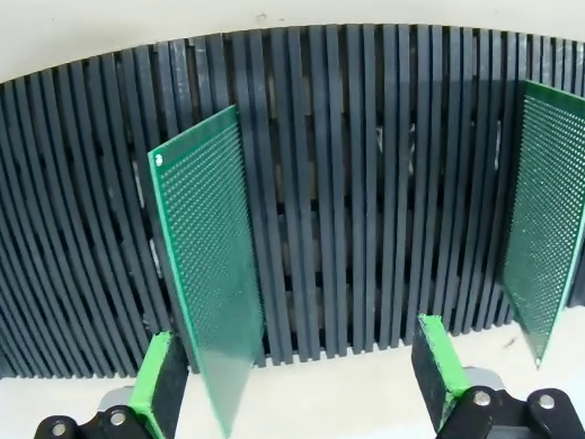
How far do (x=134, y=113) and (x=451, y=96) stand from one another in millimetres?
141

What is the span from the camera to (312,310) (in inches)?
8.31

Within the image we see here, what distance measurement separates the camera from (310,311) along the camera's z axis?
0.21 meters

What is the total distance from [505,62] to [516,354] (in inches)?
8.94

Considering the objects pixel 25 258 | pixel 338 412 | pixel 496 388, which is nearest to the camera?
pixel 496 388

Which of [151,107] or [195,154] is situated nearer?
[195,154]

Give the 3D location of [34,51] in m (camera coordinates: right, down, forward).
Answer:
(-0.130, -0.084, 0.165)

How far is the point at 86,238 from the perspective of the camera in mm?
183

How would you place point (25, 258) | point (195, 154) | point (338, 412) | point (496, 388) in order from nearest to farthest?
point (496, 388) → point (195, 154) → point (25, 258) → point (338, 412)

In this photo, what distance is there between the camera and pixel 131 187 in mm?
176

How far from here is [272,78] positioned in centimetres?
16.8

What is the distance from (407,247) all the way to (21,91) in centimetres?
20.4

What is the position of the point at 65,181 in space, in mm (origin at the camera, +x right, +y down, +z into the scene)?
(-106, -18, 171)

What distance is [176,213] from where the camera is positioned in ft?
0.38

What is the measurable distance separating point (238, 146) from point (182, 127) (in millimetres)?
26

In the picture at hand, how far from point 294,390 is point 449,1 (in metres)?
0.26

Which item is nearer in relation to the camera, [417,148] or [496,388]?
[496,388]

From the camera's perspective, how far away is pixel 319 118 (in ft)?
0.57

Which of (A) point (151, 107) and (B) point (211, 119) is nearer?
(B) point (211, 119)

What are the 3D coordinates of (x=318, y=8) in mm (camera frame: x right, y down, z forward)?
(11, -98, 173)

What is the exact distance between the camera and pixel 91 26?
0.17 meters

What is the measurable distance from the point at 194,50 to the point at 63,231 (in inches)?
4.27

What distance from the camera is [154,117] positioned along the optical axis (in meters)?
0.17
